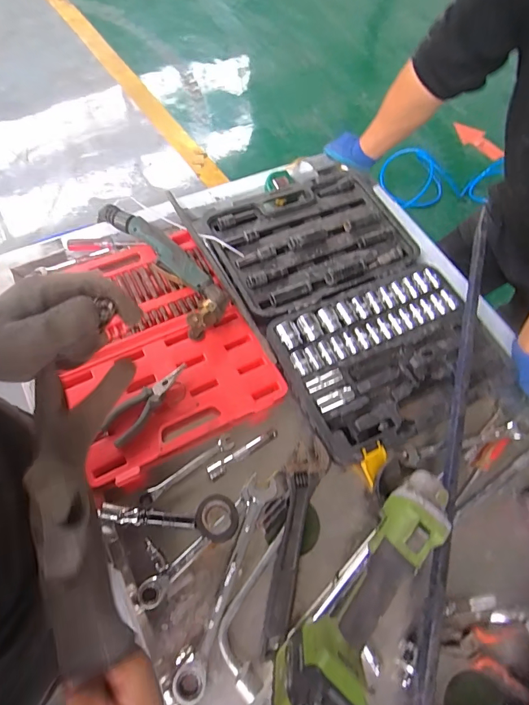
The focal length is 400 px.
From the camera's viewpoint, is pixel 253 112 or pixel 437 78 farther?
pixel 253 112

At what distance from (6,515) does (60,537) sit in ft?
0.225

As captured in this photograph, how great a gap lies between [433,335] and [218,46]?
236.9 cm

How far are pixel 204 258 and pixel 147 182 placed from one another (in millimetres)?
1390

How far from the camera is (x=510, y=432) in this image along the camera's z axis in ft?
1.997

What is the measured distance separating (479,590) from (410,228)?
60.4cm

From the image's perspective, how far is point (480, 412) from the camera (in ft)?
2.153

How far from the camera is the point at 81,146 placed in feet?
7.542

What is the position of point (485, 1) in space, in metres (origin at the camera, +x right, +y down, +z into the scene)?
(0.272, -0.434, 0.498)

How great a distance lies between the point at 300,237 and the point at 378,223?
150 mm

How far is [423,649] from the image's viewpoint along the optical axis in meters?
0.490

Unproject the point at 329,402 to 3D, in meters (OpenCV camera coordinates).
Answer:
(0.100, 0.076, 0.619)

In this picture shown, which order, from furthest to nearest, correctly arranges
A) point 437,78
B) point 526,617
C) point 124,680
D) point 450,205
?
1. point 450,205
2. point 437,78
3. point 526,617
4. point 124,680

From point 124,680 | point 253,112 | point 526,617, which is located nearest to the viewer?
point 124,680

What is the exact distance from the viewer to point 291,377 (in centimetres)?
64.5

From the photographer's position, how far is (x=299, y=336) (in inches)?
25.96

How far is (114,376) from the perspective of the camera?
12.28 inches

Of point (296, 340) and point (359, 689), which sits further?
point (296, 340)

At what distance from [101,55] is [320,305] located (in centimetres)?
237.6

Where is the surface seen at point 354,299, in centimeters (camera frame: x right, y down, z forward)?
(15.5, -9.1, 69.0)

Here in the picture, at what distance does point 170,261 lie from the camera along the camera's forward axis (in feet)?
2.265

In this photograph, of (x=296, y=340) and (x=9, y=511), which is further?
(x=296, y=340)

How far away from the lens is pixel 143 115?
2105mm
